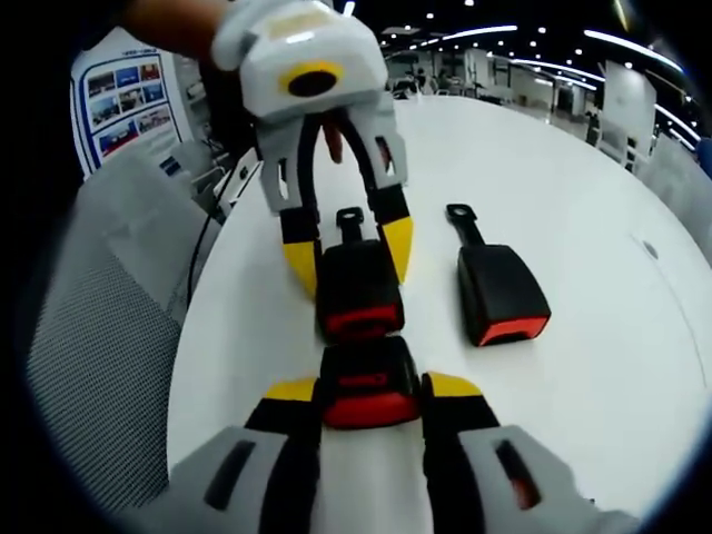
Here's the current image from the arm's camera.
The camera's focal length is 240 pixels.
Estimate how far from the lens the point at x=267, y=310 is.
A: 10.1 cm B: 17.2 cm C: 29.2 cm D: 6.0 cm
B
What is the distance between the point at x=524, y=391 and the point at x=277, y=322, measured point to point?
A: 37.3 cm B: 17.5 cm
B
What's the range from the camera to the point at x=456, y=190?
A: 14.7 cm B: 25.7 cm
B
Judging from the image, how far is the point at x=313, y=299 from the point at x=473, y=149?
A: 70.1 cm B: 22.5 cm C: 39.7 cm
C
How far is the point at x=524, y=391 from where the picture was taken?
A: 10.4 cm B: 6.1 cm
A
